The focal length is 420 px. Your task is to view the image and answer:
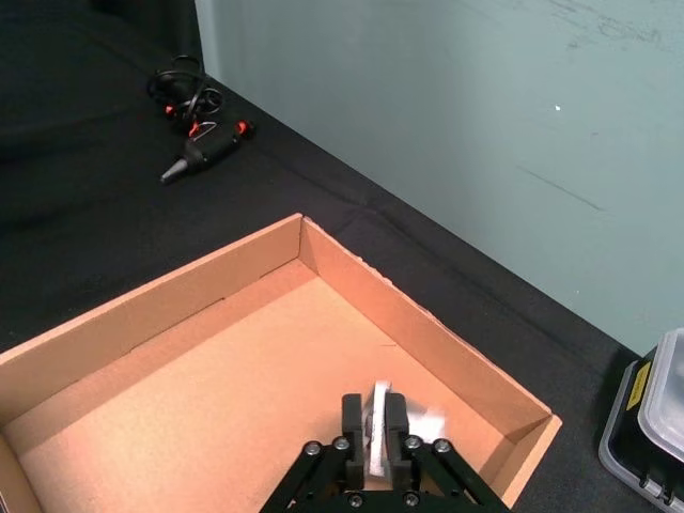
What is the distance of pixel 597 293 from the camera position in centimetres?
57.6

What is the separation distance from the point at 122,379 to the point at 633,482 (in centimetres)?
28.3

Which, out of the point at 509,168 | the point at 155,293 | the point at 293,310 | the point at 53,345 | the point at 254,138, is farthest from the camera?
the point at 509,168

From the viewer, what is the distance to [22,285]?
0.262 m

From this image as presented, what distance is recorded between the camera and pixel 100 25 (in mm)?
574

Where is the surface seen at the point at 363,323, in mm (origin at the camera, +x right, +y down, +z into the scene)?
(15, 44, 284)

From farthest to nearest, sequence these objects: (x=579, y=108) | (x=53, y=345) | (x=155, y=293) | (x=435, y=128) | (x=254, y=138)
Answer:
(x=435, y=128)
(x=579, y=108)
(x=254, y=138)
(x=155, y=293)
(x=53, y=345)

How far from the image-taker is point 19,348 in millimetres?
192

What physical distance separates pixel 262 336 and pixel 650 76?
1.552 ft

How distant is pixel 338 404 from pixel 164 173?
23.9 centimetres

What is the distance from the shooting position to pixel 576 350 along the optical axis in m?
0.297

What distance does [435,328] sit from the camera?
0.812 feet

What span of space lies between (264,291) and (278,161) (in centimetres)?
16.5

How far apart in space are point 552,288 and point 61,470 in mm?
620

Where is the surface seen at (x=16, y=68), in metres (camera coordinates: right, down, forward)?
(-0.350, -0.203, 0.450)

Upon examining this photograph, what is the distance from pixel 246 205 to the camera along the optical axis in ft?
1.158

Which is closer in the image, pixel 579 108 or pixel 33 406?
pixel 33 406

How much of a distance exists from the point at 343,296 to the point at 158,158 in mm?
221

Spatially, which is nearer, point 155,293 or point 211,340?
point 155,293

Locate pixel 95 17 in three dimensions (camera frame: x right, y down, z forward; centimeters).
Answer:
(-34.8, -34.0, 59.1)

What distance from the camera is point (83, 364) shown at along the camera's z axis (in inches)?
8.69

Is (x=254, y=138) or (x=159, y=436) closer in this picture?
(x=159, y=436)

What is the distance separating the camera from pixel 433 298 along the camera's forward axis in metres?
0.311
